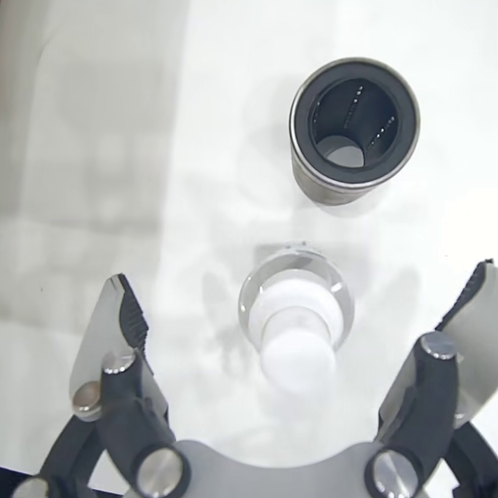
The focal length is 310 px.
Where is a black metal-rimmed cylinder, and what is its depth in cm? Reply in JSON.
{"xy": [356, 112], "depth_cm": 14.9}
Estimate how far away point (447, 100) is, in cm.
18.3
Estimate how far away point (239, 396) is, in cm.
20.3
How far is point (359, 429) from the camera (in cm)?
19.9
